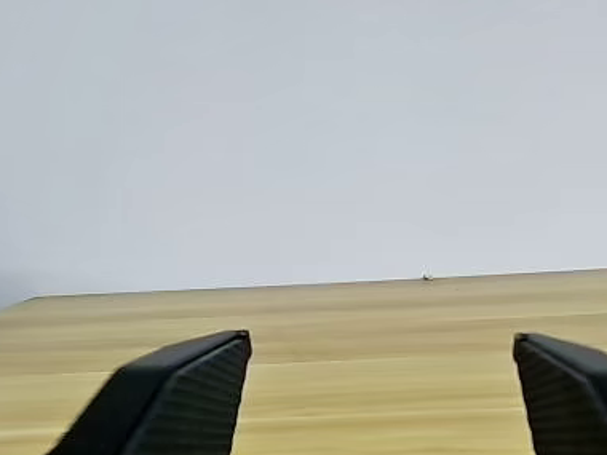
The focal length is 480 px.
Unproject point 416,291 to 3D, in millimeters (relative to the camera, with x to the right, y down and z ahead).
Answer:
(168, 95, 702)

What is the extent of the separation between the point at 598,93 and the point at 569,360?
0.724 meters

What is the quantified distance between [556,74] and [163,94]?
54.8cm

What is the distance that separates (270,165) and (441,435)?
0.498 metres

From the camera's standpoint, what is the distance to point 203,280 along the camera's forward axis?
78.8 centimetres

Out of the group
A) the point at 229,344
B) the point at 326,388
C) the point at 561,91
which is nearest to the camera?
the point at 229,344

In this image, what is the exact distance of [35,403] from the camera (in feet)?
1.519

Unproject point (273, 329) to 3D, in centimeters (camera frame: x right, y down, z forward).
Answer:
(-3.6, 12.5, 58.4)

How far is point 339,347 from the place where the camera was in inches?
20.16

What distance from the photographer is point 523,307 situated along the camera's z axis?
1.947 feet

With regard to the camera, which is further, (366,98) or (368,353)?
(366,98)

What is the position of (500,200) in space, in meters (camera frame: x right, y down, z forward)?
(0.292, -0.041, 0.698)

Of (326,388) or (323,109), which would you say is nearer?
(326,388)

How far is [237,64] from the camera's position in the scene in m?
0.723

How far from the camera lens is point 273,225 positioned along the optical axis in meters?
0.754

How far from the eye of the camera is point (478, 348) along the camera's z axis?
1.555 ft

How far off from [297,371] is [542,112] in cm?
50.3

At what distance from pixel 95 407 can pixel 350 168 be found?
672mm

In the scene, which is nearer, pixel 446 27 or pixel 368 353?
pixel 368 353

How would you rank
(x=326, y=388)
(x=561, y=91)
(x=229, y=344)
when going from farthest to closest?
(x=561, y=91), (x=326, y=388), (x=229, y=344)

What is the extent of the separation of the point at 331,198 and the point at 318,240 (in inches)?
2.62

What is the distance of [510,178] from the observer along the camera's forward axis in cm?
69.2

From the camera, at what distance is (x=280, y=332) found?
0.569m
